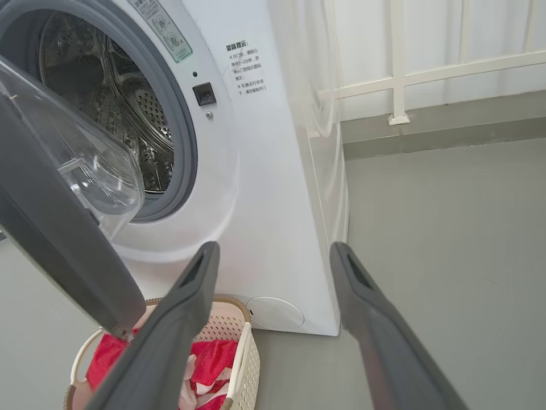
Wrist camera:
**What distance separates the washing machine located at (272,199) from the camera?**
Approx. 13.6 inches

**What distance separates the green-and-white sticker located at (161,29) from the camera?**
Approx. 11.3 inches

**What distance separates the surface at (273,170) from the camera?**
Approx. 12.7 inches

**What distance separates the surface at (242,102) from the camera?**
Approx. 11.4 inches

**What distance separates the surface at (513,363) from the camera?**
Approx. 15.5 inches

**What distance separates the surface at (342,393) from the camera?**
Approx. 16.5 inches

